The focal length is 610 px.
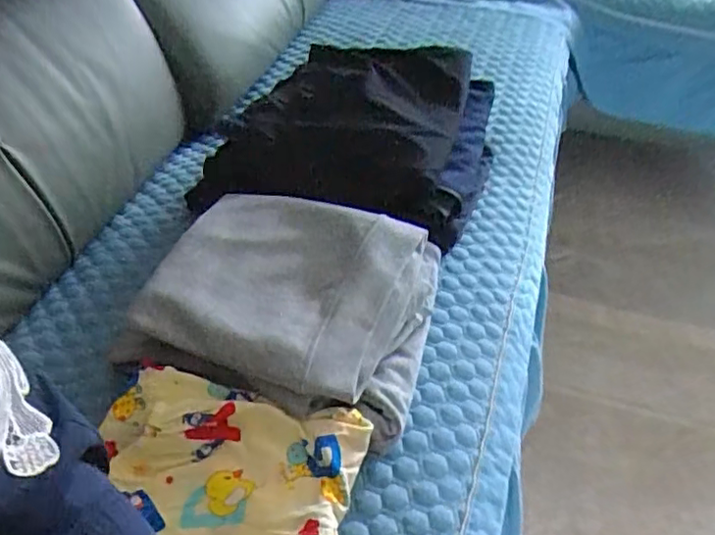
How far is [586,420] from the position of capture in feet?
3.927

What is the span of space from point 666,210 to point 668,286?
20.0 centimetres

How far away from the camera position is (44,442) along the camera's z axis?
11.21 inches

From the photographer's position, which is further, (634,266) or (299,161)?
(634,266)

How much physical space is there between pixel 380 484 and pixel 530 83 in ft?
2.975

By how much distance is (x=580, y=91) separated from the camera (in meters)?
1.483

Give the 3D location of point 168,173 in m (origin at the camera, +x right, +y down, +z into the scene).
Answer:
(-0.288, -0.141, 0.918)

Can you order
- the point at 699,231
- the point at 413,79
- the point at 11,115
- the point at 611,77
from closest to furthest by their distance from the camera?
the point at 11,115
the point at 413,79
the point at 611,77
the point at 699,231

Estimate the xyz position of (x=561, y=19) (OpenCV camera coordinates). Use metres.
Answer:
(0.442, -0.543, 1.464)

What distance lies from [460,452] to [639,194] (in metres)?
1.278

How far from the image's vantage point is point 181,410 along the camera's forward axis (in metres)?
0.516

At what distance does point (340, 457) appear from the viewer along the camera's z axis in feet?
1.657

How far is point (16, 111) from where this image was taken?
69.3 cm

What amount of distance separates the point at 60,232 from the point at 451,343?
48.2 cm

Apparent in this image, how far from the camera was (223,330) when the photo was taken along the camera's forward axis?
0.558 metres

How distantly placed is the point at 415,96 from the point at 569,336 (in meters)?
0.787

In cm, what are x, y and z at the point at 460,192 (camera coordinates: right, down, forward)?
(12.0, -8.7, 75.8)

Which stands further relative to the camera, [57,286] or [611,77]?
[611,77]

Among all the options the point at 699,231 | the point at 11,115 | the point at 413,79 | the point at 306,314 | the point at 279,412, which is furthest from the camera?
the point at 699,231

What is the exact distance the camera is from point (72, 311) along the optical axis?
0.667 m

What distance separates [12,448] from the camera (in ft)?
0.895

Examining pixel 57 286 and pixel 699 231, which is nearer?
pixel 57 286

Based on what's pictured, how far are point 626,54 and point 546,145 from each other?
0.502 m
